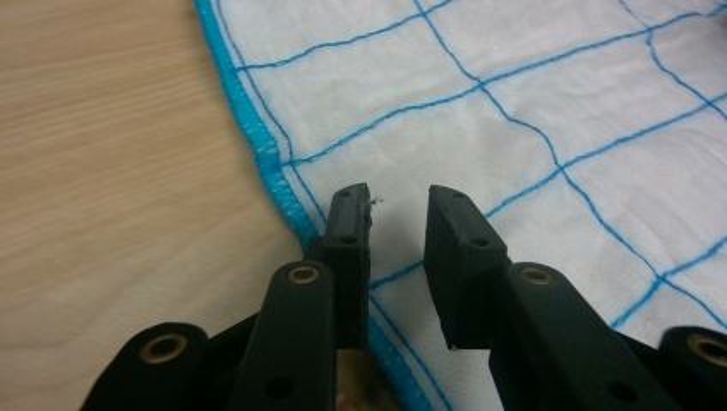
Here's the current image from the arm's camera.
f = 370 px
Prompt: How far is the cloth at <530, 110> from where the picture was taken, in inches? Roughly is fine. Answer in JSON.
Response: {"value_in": 6}

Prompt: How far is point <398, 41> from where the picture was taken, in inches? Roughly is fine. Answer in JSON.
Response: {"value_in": 6}

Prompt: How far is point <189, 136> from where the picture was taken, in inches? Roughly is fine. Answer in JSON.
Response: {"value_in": 5}

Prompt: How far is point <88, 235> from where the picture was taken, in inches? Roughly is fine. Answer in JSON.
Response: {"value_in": 4}

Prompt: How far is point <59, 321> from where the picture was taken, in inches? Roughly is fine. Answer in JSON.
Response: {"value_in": 4}

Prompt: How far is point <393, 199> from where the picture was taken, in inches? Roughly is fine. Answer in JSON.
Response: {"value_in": 5}

